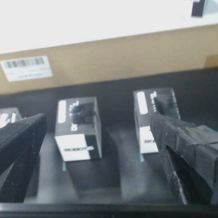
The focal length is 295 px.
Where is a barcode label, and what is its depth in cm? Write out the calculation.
Position in the image: (26, 68)
Endpoints: (3, 71), (50, 65)
Size in pixels = √((50 − 3)² + (71 − 65)²) = 47 px
Physical size ≈ 7.2 cm
Depth = focal length × physical size / size in pixels = 295 × 7.2 / 47 = 45.2 cm
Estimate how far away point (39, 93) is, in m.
0.467
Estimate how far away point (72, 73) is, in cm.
45.3
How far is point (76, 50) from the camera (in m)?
0.420
